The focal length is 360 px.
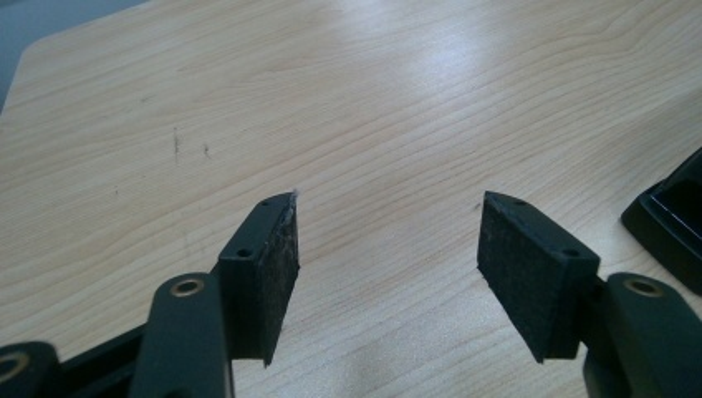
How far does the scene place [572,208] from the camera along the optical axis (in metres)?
0.18

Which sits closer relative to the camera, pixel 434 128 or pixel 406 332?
pixel 406 332

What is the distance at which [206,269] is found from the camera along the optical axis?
19.0cm

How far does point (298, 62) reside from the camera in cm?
29.3

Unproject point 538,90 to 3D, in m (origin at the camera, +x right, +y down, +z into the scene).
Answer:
(0.120, -0.069, 0.229)

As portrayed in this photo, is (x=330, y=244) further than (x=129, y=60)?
No

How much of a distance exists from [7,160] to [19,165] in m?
0.01

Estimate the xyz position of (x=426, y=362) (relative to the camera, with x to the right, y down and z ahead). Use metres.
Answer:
(0.031, 0.067, 0.147)

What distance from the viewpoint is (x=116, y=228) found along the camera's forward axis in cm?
21.8

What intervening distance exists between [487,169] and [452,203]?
0.098 ft

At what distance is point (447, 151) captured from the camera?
8.34 inches

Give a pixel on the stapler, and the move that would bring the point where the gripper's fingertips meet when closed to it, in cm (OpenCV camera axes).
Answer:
(671, 224), offset (12.4, 0.3, 3.5)

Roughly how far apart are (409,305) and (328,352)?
41 millimetres

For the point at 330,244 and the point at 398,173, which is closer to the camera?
the point at 330,244

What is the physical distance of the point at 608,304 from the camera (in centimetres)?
6.3

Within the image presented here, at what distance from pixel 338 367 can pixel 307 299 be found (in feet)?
0.11

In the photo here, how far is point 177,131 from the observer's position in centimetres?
26.5

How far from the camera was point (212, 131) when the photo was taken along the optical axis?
258 millimetres
